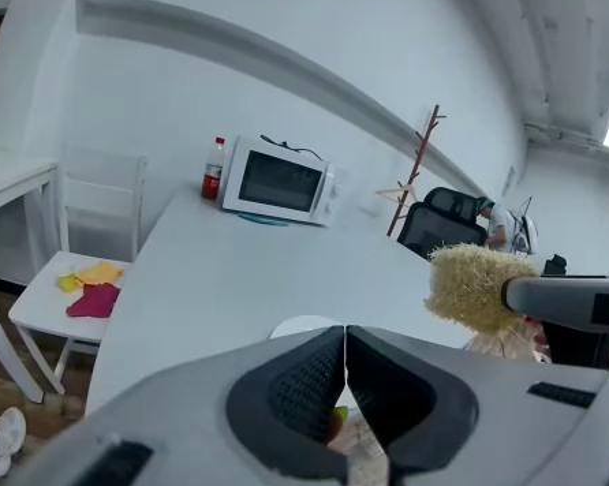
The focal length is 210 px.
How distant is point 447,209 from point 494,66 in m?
2.139

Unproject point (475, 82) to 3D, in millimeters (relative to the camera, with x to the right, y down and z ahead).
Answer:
(1580, -1553, 1209)

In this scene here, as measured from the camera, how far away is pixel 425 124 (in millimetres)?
1218

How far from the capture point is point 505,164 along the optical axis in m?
2.046

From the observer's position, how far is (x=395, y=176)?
1491 mm

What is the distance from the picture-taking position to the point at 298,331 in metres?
0.290

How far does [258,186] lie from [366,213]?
3.509ft

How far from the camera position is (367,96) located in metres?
0.984

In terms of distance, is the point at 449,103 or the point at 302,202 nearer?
the point at 302,202

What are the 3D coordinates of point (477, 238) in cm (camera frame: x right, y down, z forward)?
(91.0, -1.2, 86.2)

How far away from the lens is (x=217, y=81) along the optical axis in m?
0.817

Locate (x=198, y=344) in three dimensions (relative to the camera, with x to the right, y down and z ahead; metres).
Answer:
(-0.131, 0.123, 0.233)

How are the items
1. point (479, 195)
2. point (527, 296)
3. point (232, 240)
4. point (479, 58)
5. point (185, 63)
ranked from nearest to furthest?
point (527, 296) → point (232, 240) → point (185, 63) → point (479, 58) → point (479, 195)

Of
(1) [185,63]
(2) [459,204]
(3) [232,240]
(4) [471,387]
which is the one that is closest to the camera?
(4) [471,387]

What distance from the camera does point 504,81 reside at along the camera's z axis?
133.9 cm

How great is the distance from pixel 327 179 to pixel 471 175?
2081mm

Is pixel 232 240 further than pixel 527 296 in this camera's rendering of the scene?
Yes

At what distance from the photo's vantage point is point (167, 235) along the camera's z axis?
43.7cm

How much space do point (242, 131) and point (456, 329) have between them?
1.181m

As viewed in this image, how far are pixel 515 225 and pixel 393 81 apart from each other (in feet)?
6.120

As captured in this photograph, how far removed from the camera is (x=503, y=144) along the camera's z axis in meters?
1.810

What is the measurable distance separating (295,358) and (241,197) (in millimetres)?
656

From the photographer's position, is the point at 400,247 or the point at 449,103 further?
the point at 449,103
